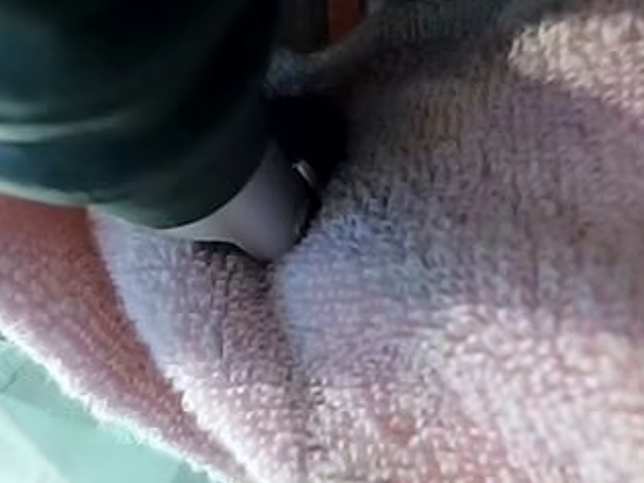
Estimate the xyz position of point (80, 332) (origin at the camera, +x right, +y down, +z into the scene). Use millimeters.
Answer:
(-33, 13, 90)

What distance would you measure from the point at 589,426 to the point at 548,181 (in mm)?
34

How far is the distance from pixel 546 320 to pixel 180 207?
52 millimetres

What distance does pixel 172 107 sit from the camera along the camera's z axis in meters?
0.072

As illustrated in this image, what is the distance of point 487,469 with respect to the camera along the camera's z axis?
8.7cm

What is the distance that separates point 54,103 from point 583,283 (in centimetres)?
6.9

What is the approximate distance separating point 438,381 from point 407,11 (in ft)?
0.188

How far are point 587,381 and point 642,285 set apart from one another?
0.59 inches

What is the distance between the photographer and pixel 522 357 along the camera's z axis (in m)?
0.088

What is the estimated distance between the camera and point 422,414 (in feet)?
0.292

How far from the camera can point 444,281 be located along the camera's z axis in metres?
0.090

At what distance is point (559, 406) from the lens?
0.084 metres

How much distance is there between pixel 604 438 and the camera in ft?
0.264

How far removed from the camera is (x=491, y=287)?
3.56 inches

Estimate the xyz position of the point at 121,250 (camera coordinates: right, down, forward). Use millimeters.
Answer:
(-28, 1, 92)

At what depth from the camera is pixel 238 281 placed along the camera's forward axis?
91 millimetres

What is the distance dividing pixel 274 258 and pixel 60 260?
2.9 cm

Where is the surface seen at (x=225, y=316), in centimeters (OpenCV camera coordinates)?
(-1.3, 1.0, 8.9)
